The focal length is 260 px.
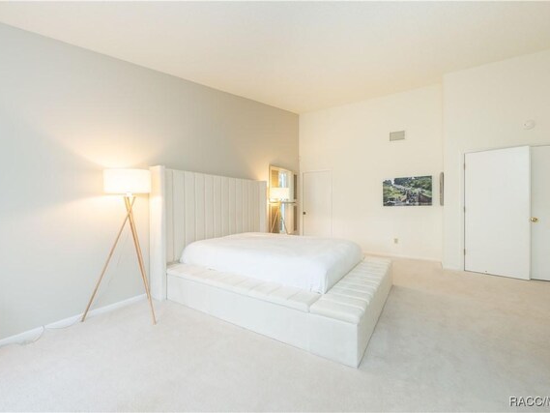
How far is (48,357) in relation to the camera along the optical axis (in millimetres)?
1979

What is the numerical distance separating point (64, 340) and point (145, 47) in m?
3.03

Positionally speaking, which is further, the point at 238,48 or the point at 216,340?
the point at 238,48

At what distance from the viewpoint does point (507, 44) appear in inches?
130

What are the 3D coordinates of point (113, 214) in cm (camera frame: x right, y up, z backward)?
(-184, -9, -292)

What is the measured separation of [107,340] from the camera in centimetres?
220

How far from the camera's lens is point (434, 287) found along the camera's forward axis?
340 centimetres

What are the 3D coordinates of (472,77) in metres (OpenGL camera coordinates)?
(3.00, 1.96, -4.00)

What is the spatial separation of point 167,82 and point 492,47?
14.0 ft

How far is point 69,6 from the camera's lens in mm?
2209

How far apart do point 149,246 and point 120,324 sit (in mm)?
991

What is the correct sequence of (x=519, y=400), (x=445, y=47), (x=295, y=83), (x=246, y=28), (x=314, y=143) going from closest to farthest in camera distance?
(x=519, y=400) → (x=246, y=28) → (x=445, y=47) → (x=295, y=83) → (x=314, y=143)

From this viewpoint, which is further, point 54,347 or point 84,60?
point 84,60

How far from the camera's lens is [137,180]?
2.64m

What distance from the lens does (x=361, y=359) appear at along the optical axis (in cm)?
191

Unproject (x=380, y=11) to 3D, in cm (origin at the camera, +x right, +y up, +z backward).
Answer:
(102, 190, -254)

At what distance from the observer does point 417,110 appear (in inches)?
192

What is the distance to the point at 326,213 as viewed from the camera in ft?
19.6

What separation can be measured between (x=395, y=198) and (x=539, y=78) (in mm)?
2533

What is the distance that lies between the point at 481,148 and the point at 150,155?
4.81 m

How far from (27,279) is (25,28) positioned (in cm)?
230

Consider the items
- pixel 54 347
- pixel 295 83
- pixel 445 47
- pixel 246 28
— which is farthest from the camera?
pixel 295 83

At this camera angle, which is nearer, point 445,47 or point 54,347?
point 54,347
